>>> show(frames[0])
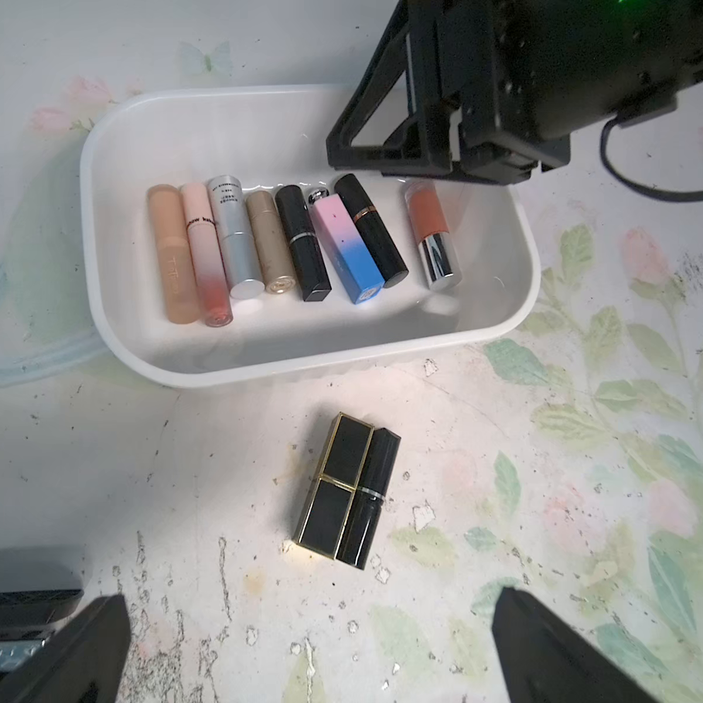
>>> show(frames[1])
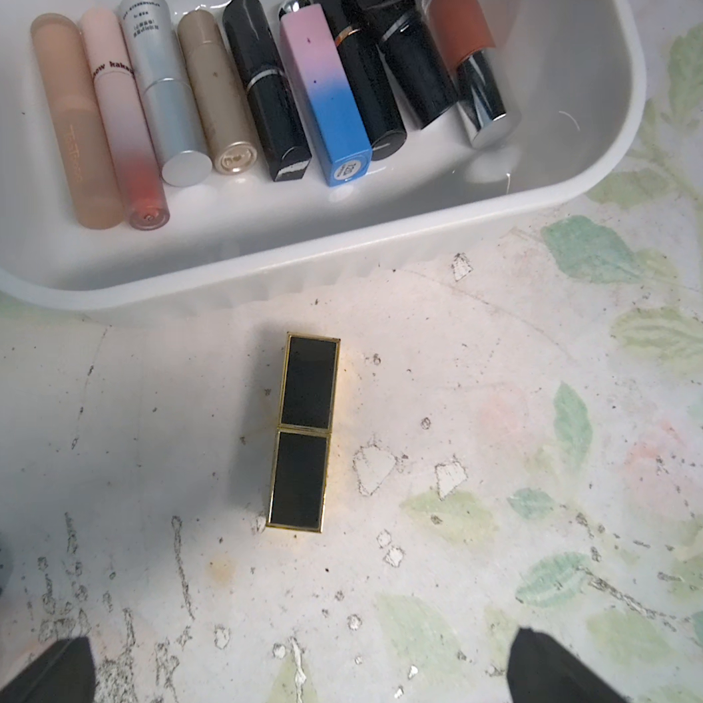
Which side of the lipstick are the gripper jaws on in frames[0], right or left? right
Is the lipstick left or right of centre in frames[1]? left
